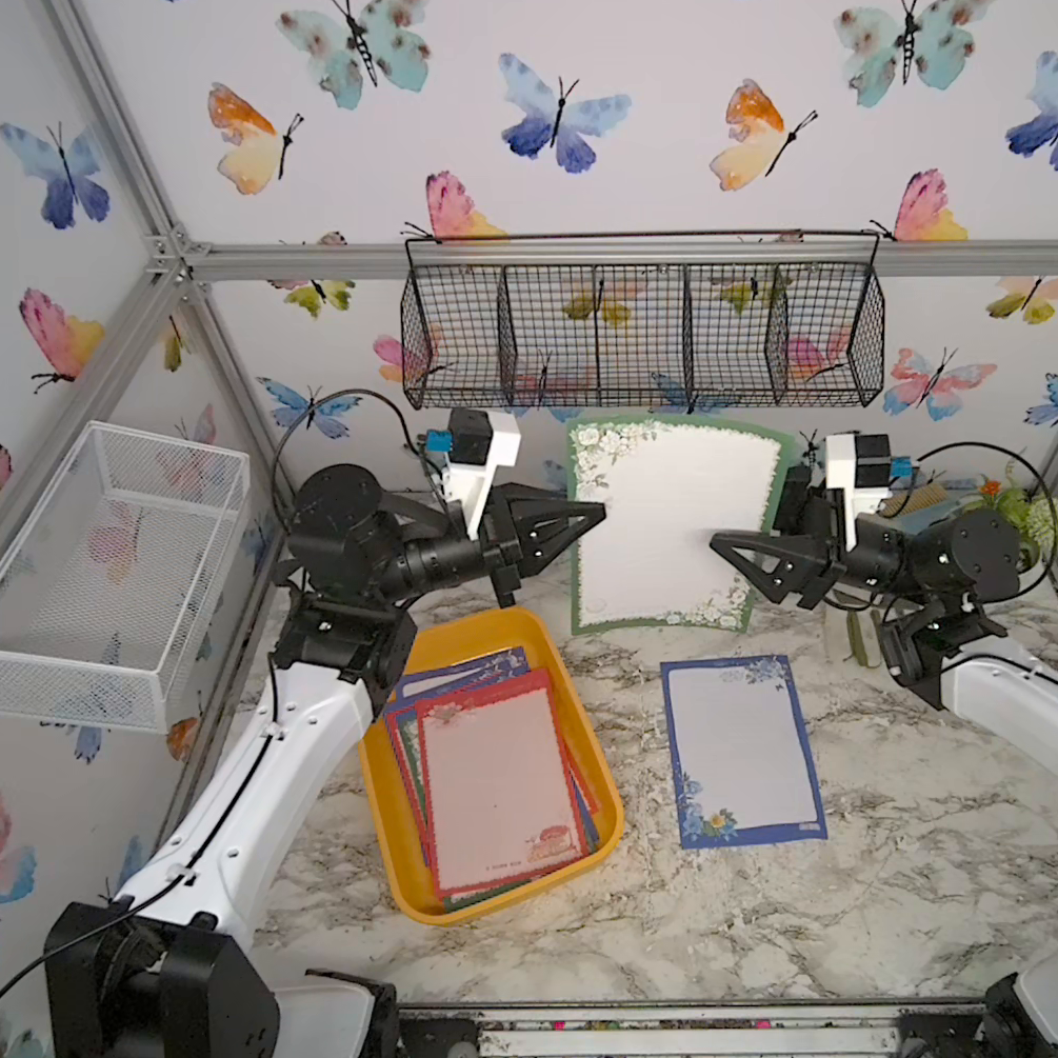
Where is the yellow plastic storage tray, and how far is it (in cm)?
(514, 631), 99.3 cm
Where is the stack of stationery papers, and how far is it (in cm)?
(483, 730), 97.3 cm
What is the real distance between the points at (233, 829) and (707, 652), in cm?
69.1
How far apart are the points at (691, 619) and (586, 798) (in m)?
0.29
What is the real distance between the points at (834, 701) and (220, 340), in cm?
92.0
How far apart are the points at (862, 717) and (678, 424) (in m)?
0.57
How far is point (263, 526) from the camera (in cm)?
122.4
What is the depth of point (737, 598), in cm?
72.4
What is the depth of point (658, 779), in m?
0.94
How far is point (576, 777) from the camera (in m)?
0.93
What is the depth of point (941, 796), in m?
0.93
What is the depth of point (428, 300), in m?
0.97
